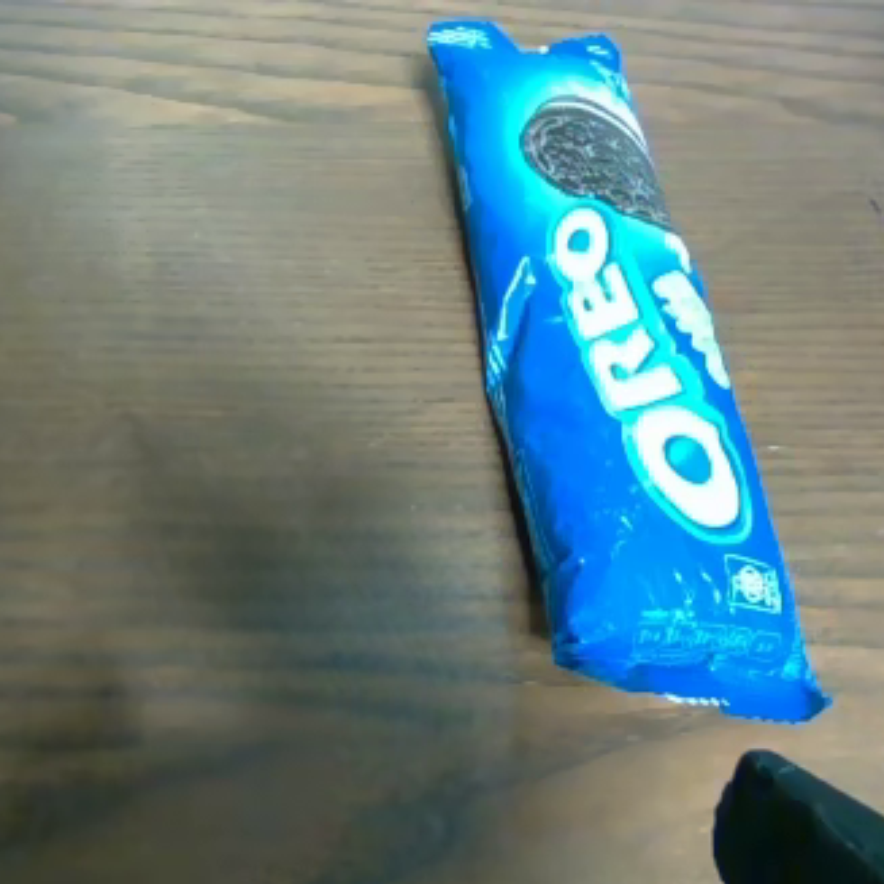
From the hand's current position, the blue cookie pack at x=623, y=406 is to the right.
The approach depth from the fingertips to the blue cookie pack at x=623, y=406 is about 4.2 inches.
